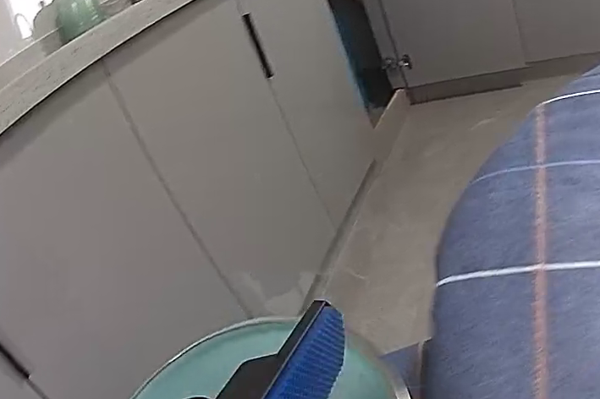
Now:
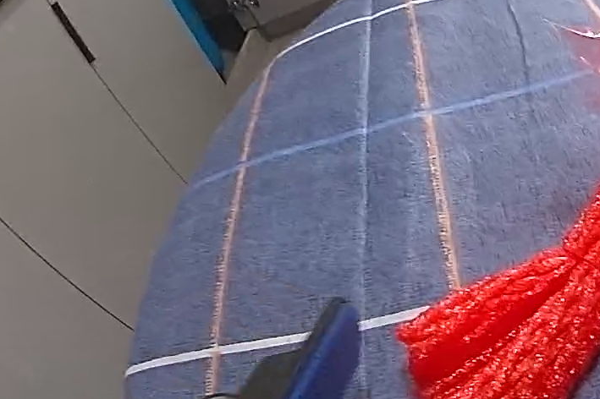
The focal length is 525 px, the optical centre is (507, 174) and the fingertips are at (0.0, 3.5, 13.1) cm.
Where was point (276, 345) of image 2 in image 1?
[589, 266]
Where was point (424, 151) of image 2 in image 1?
out of view
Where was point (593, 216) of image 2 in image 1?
out of view
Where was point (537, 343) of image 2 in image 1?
out of view
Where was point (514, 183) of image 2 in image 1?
out of view
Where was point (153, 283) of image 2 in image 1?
[467, 228]
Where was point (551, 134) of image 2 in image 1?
out of view
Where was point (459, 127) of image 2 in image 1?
out of view
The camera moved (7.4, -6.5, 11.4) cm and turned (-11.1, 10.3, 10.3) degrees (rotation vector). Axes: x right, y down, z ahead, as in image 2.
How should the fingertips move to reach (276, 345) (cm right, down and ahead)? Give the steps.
Same point in image 1: (589, 266)
Lens distortion: too large to triangulate
Depth by eye ≈ 15.1 cm
Right of the camera ≈ -7.5 cm
Down from the camera ≈ 5.5 cm
Offset = (right, down, depth) − fingertips = (-7.5, 5.5, 15.1) − (0.0, 3.5, 13.1) = (-7.5, 2.0, 2.0) cm
Is that point where the fingertips would close? no
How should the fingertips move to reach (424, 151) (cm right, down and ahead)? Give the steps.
Same point in image 1: out of view, so can't triangulate
Depth by eye ≈ 20.2 cm
Right of the camera = (x − centre x) × depth ÷ focal length = (424 − 507) × 20.2 ÷ 525 = -3.2 cm
Down from the camera = (y − centre y) × depth ÷ focal length = (151 − 174) × 20.2 ÷ 525 = -0.9 cm
Offset = (right, down, depth) − fingertips = (-3.2, -0.9, 20.2) − (0.0, 3.5, 13.1) = (-3.2, -4.4, 7.1) cm
Is that point where the fingertips would close? no
